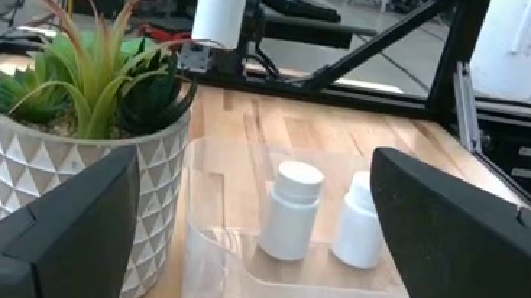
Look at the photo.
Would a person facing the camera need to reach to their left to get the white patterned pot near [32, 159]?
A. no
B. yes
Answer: A
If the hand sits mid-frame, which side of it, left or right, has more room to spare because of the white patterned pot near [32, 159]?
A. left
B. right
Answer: B
